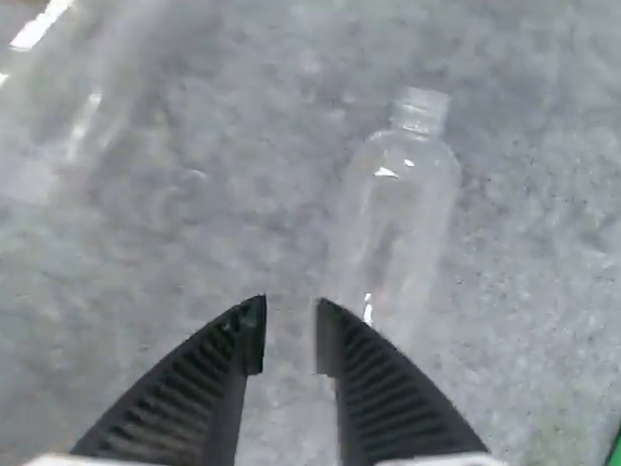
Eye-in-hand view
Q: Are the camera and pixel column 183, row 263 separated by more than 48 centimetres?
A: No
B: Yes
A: A
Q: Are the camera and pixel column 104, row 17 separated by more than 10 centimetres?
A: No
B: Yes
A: B
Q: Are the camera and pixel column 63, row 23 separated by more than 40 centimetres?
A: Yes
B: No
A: B
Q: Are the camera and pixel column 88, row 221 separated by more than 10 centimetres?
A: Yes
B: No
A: A
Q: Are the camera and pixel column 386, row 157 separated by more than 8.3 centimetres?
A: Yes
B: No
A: A
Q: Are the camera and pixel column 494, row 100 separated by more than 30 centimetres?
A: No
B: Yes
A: A
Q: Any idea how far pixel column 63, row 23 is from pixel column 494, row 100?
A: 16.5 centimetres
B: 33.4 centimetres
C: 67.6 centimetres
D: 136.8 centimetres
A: A
